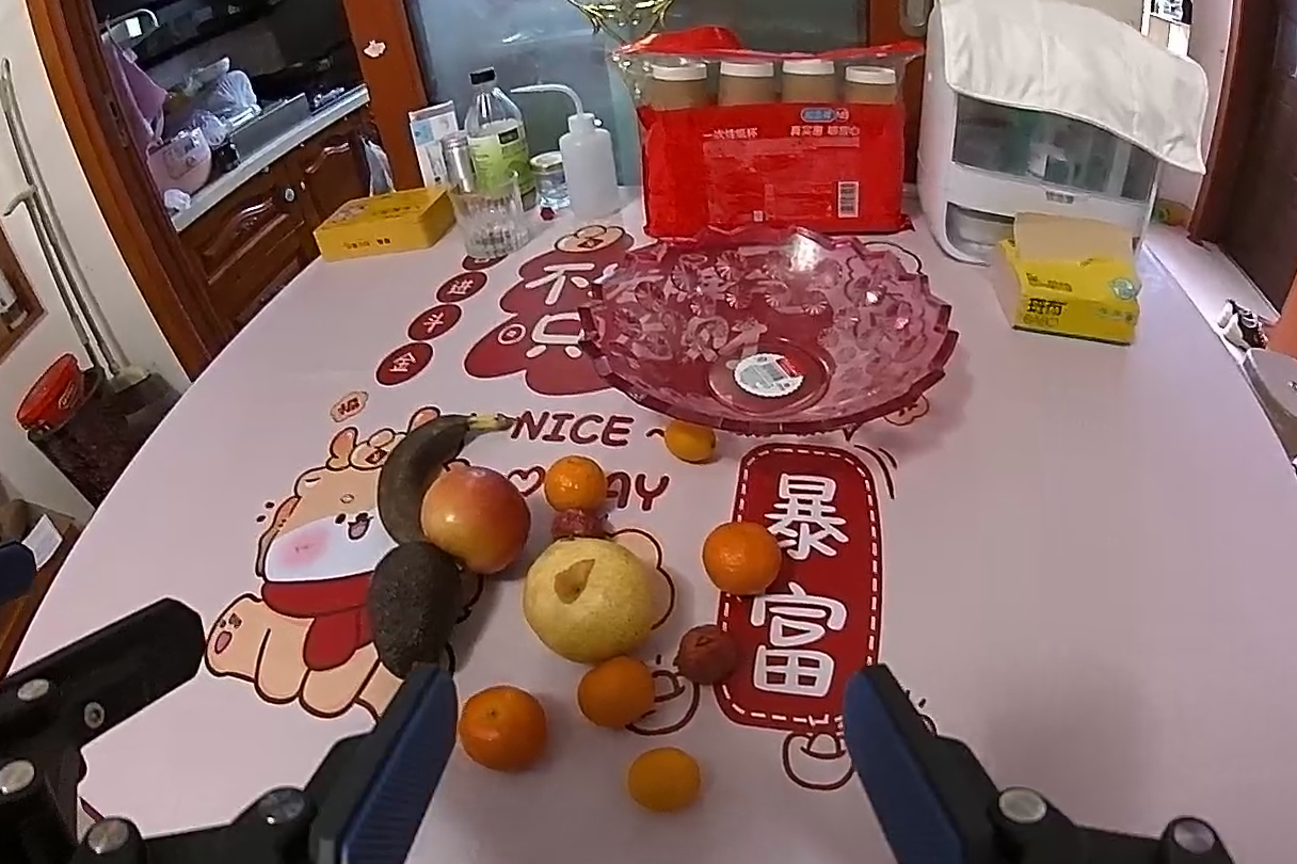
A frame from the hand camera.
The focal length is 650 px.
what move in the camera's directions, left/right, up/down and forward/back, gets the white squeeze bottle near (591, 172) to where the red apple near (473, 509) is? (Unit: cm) Left: 3.3 centimetres / down: 38.7 centimetres / back: 32.7 centimetres
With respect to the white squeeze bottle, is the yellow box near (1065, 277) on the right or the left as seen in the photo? Right
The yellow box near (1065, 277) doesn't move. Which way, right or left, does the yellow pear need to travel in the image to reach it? Right
